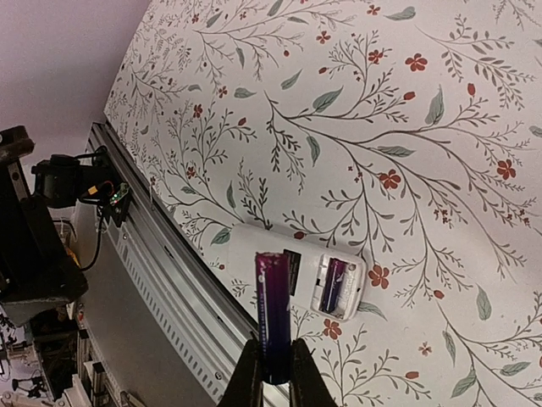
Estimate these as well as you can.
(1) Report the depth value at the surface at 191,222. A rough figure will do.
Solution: Roughly 34 cm
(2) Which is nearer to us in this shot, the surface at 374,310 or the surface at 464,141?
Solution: The surface at 464,141
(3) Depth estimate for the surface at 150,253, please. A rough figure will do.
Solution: Roughly 40 cm
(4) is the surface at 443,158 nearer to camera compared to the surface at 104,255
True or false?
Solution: True
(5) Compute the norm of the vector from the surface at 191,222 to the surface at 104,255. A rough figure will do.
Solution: Roughly 31 cm
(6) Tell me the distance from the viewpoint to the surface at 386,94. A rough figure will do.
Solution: Roughly 20 cm
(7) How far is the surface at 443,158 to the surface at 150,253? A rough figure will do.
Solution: Roughly 39 cm
